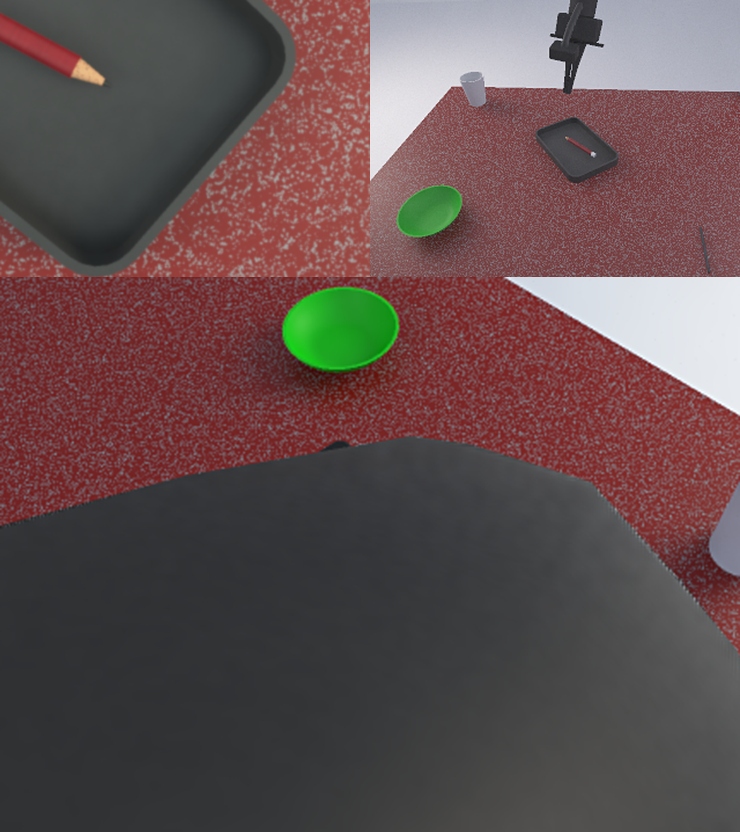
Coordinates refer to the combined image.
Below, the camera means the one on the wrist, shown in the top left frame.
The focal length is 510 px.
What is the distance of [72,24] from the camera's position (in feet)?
0.65

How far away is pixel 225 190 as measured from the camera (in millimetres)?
219

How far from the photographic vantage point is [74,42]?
199 millimetres

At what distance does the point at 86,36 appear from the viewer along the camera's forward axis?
200 mm

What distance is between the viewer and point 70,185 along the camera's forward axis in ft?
0.67

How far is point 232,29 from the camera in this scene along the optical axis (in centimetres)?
21.0
